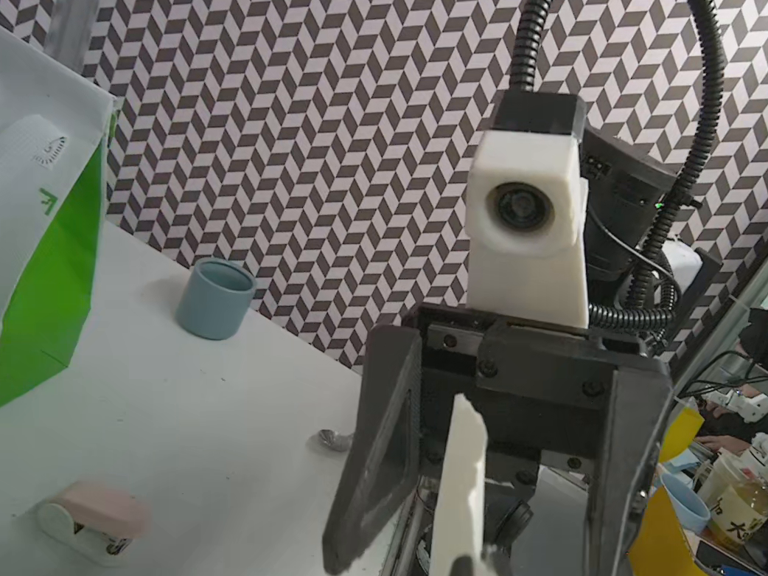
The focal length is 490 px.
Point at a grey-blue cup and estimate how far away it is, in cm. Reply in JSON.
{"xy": [217, 293], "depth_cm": 58.9}
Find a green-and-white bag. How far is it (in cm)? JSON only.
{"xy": [1, 124], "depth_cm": 35.1}
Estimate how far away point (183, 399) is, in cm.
51.1
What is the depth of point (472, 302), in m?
0.206
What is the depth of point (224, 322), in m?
0.610
